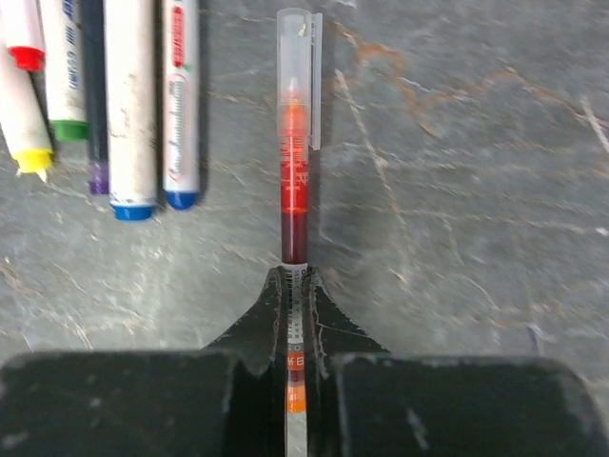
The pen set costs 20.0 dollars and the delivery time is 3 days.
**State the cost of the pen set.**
The pen set costs 20.0 dollars.

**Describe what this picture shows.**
A black gripper is positioned over a red and orange pen with a clear cap on a grey veined surface, with several colourful markers lying at the upper left.

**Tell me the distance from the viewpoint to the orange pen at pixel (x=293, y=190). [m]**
0.140 m

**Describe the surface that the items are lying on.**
A grey, stone-like surface with veins

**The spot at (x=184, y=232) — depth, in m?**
0.156 m

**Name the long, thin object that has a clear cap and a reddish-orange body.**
It is a pen.

